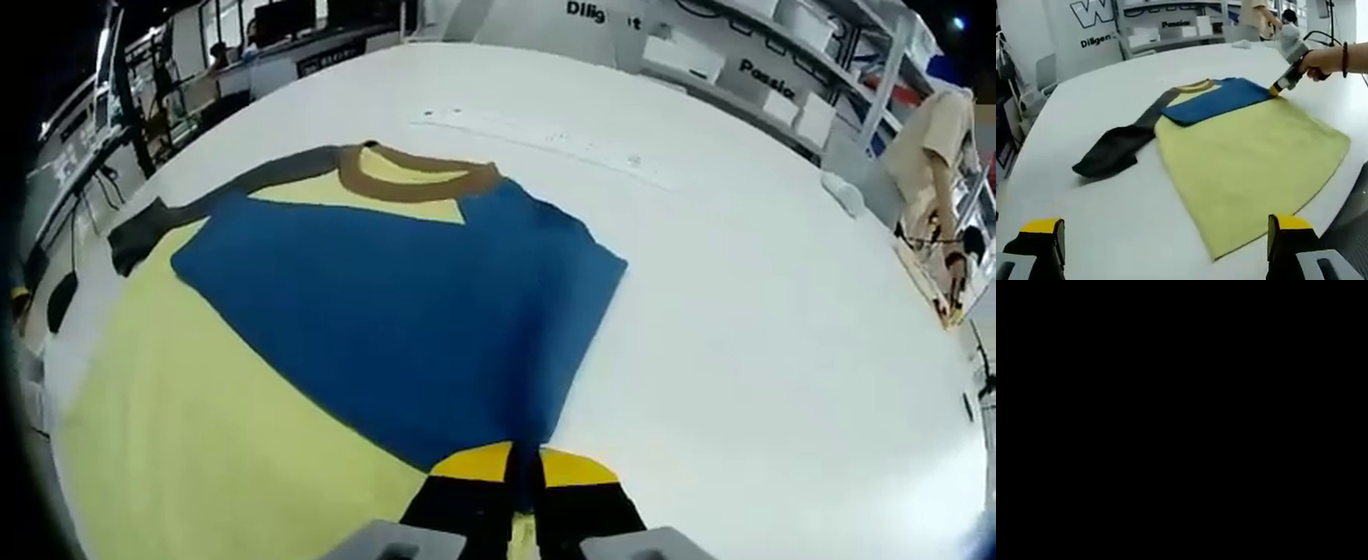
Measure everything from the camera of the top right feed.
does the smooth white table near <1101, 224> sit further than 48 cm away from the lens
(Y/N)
N
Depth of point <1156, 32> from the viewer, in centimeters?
Approximately 212.8 cm.
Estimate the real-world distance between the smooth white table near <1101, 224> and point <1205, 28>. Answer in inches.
105.9 in
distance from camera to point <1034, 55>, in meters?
Approximately 1.501 m.
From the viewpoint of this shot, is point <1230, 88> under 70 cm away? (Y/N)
Y
